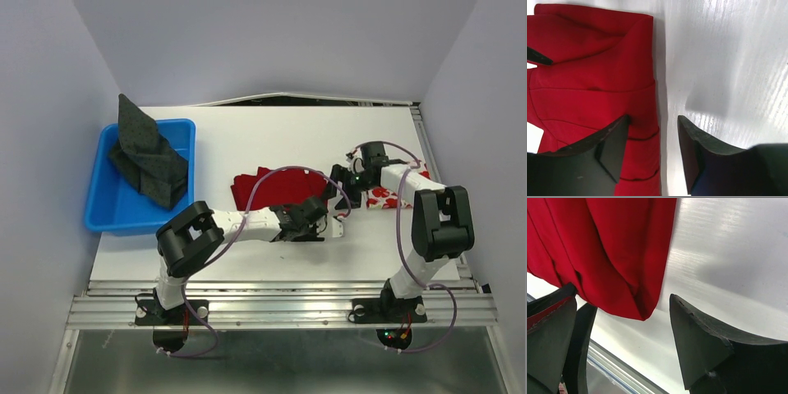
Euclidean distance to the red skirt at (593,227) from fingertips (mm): 59
